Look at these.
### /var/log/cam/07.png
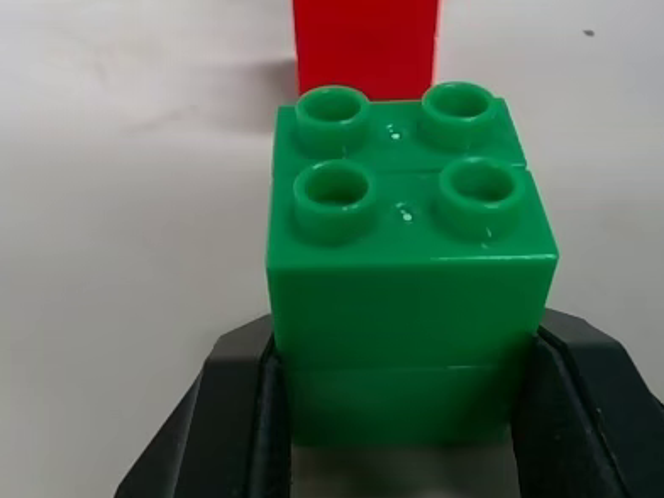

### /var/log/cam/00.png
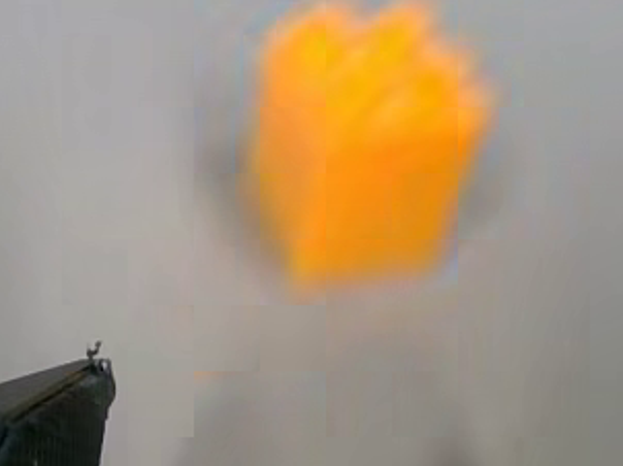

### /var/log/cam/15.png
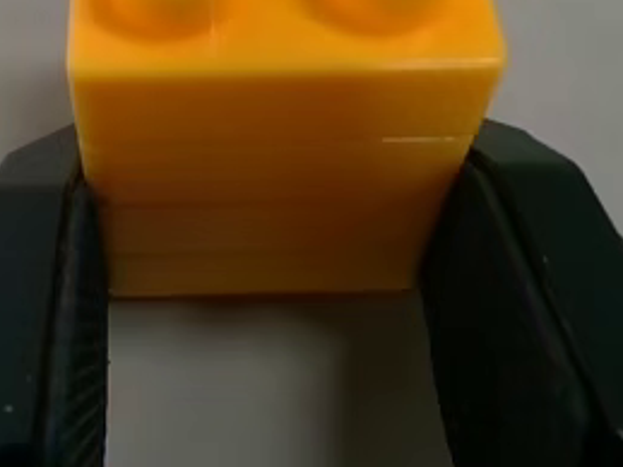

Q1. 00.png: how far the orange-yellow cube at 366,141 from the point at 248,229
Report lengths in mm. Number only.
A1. 43

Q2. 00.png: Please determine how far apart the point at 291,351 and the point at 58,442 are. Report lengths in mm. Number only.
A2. 79

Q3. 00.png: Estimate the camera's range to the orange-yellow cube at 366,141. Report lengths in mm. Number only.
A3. 142

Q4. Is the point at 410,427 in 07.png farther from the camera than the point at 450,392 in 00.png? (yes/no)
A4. No

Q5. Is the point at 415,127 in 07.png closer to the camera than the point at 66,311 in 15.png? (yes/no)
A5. No

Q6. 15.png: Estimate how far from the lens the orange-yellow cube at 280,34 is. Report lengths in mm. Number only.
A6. 70

